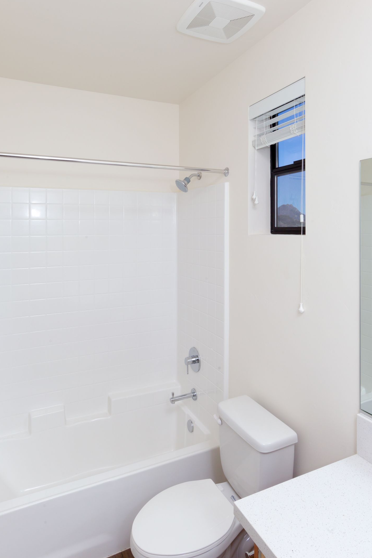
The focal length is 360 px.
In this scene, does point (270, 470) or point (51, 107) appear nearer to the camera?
point (270, 470)

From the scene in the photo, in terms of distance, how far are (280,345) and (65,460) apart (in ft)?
5.36

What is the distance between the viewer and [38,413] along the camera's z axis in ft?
7.72

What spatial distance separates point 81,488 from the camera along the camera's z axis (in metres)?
1.72

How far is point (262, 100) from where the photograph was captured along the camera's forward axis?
1725mm

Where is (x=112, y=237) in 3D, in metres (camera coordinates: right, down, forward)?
(-0.51, -0.29, 2.54)

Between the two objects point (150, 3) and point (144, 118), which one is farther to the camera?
point (144, 118)

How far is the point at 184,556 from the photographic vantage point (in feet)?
4.30

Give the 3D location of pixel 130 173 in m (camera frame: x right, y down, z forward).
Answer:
(-0.39, -0.75, 2.60)

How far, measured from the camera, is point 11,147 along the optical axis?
2281 mm

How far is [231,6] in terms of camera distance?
4.75ft

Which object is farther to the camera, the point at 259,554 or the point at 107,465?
the point at 107,465

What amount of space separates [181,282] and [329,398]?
1.48 metres

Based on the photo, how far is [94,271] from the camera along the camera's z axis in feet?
8.21

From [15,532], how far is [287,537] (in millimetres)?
1334

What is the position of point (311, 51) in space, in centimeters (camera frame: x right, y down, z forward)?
(49, -88, 142)

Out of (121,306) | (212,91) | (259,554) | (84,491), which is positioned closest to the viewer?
(259,554)

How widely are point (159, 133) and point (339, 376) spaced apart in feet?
6.86

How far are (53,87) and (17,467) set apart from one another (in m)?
2.38

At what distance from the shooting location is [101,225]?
2.49m

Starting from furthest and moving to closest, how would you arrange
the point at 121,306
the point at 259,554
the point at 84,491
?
the point at 121,306
the point at 84,491
the point at 259,554

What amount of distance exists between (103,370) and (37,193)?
126cm

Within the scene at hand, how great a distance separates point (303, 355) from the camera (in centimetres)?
152
